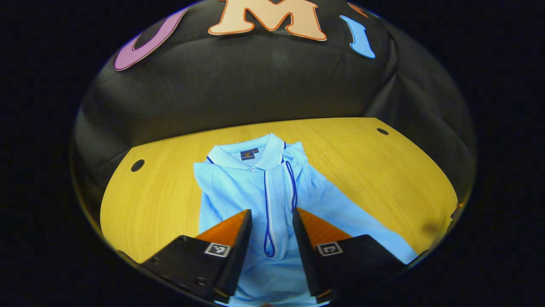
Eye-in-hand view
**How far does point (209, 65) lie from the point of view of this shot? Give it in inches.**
9.1 in

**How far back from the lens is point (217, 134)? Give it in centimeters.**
35.8 cm

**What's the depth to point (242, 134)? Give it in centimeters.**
35.3 cm

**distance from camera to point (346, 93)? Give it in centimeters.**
36.9 cm

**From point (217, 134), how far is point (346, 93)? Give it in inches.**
17.5 in

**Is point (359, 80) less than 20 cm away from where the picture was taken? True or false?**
false

